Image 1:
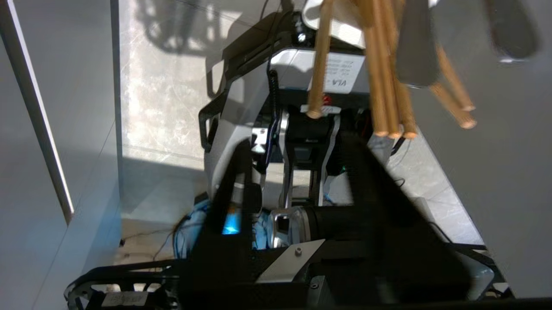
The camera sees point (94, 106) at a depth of 66.3 cm.
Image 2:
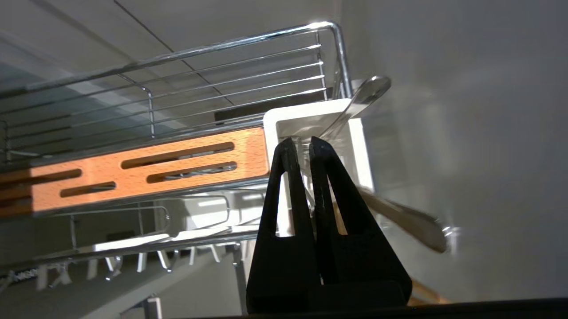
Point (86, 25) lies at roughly 32.9 cm from the camera.
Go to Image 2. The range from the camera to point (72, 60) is 31.9 cm.
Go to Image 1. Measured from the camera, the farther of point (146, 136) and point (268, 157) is point (146, 136).
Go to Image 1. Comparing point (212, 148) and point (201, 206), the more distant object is point (201, 206).
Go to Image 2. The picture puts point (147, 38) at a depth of 37.5 cm.
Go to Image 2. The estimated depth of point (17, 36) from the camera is 26.4 cm.
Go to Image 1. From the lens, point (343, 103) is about 66.0 cm away.
